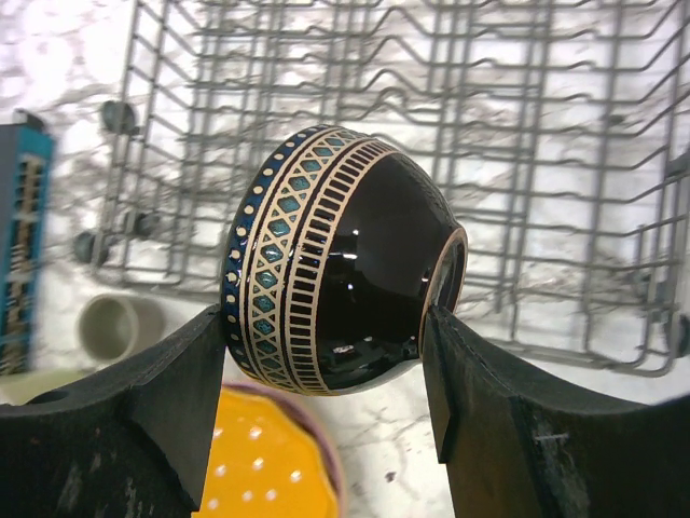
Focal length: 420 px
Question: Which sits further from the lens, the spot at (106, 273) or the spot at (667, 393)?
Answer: the spot at (106, 273)

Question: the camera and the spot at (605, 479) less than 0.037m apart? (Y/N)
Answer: N

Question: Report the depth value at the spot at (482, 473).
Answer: ~0.096m

